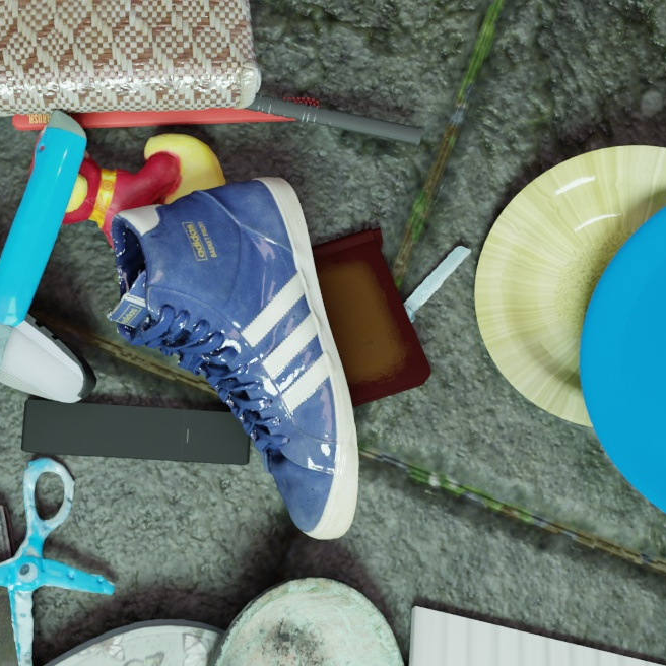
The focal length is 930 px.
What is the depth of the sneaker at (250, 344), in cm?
56.6
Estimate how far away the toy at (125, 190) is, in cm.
61.7
